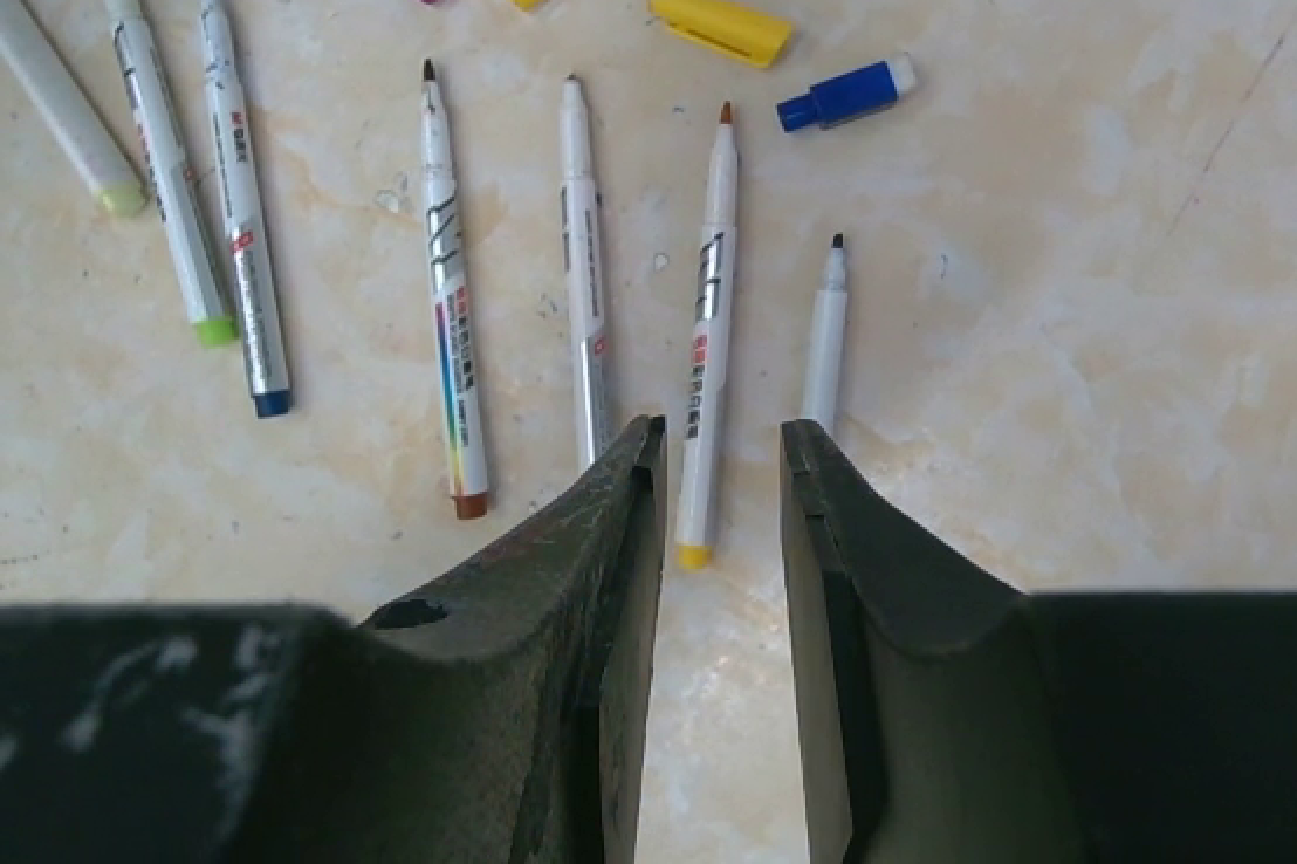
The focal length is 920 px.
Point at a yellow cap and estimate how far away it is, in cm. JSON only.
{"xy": [726, 26], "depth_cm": 26.1}
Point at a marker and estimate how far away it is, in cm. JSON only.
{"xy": [246, 242], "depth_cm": 26.9}
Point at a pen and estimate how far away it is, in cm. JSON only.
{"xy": [148, 92], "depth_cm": 26.8}
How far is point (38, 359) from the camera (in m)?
0.280
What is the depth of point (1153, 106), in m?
0.267
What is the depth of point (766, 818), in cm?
27.5
